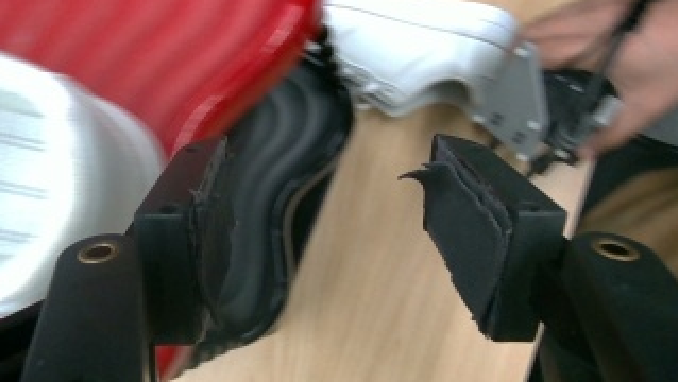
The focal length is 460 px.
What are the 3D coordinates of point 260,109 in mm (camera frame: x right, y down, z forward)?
(-75, -78, 431)

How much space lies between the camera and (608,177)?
1.829ft

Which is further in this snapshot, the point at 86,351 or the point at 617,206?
the point at 617,206

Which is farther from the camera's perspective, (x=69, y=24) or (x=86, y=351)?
(x=69, y=24)

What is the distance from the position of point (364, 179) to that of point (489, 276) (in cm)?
43.5

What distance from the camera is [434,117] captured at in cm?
52.4

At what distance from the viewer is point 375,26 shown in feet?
1.44

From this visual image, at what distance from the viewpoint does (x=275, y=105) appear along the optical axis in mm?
433

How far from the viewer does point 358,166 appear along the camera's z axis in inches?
20.64

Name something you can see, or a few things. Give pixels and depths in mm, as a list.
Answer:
- lid [111, 20]: 224 mm

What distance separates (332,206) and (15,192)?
368mm

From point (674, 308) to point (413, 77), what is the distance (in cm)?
40.0

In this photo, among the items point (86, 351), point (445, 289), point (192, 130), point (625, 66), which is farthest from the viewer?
point (445, 289)

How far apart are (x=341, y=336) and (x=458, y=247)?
0.43m

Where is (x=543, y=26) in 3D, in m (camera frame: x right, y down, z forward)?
(0.156, -0.127, 0.365)

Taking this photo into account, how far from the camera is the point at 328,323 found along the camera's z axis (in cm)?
50.4

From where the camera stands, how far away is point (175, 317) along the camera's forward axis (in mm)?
82

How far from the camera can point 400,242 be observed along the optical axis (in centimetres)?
50.8
